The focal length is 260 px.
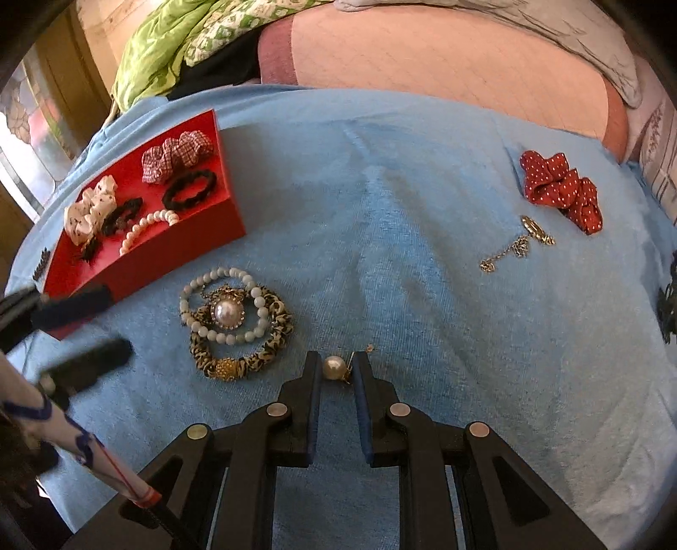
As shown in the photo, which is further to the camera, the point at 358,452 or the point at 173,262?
the point at 173,262

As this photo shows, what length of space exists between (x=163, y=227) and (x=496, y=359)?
0.265 meters

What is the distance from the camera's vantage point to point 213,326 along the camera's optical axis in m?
0.139

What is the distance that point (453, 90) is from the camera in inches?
12.04

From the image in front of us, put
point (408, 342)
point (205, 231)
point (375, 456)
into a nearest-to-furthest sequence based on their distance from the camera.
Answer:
1. point (375, 456)
2. point (408, 342)
3. point (205, 231)

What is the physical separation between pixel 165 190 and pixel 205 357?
0.656ft

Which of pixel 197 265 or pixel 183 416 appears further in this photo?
pixel 197 265

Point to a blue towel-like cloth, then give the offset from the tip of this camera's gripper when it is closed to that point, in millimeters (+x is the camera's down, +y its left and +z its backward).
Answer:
(423, 253), offset (-60, -53, -21)

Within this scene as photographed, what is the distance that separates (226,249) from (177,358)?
8.2 centimetres

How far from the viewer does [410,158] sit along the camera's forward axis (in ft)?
0.663

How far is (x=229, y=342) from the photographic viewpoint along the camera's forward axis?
0.431 ft

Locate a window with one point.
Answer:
(25, 126)

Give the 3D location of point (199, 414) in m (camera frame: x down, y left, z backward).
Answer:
(0.065, 0.071, -0.114)

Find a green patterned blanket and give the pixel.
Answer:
(169, 38)

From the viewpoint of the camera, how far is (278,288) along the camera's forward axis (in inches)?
5.88

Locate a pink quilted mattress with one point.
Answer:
(444, 55)

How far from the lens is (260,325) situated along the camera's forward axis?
0.134 m

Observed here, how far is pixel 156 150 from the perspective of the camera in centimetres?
21.5

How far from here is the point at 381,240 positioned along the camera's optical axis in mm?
158

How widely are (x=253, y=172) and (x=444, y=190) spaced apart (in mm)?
167

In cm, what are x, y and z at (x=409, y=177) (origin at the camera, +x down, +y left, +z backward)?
(-9.2, -6.1, -18.8)
